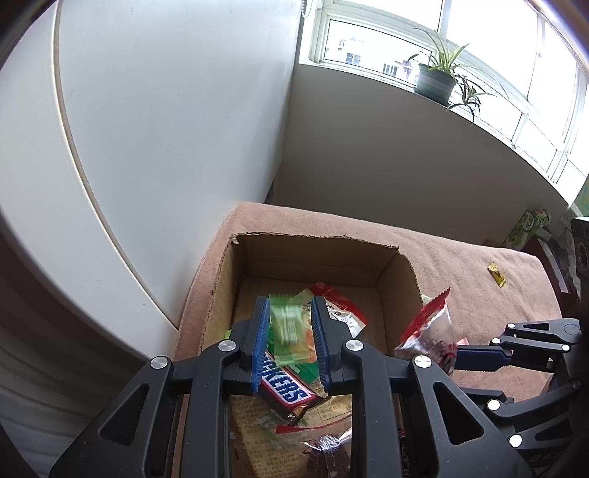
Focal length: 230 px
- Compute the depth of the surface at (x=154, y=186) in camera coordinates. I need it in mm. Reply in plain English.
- The estimated depth of the surface at (x=154, y=186) from the camera is 121 mm.
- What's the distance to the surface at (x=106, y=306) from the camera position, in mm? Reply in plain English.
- The estimated depth of the surface at (x=106, y=306) from the camera is 80 mm.
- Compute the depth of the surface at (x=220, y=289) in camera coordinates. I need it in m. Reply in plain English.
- Looking through the camera, the surface at (x=220, y=289) is about 0.165 m away.
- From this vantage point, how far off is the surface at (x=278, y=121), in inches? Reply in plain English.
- The camera sees the surface at (x=278, y=121) at a depth of 19.1 in.
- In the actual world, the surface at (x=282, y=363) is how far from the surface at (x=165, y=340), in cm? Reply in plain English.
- As the crow flies, the surface at (x=282, y=363) to the surface at (x=165, y=340) is 9.3 cm.
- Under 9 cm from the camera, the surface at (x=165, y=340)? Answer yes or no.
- no
